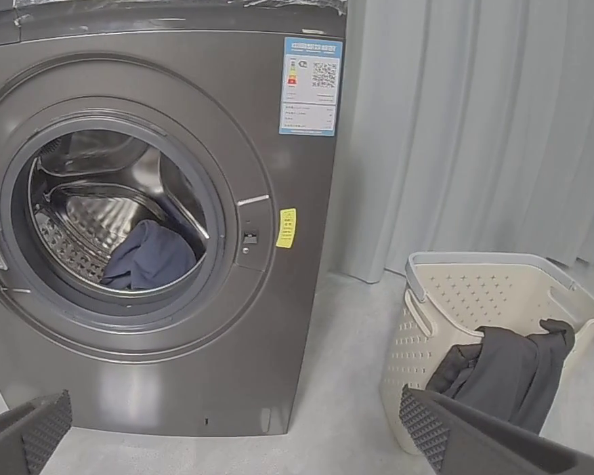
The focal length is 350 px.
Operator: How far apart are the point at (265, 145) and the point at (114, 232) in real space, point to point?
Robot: Around 49.1 cm.
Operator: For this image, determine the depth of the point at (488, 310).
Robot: Around 81.7 cm.
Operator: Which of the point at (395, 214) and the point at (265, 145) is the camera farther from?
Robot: The point at (395, 214).
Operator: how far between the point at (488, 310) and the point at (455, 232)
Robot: Around 51.1 cm.
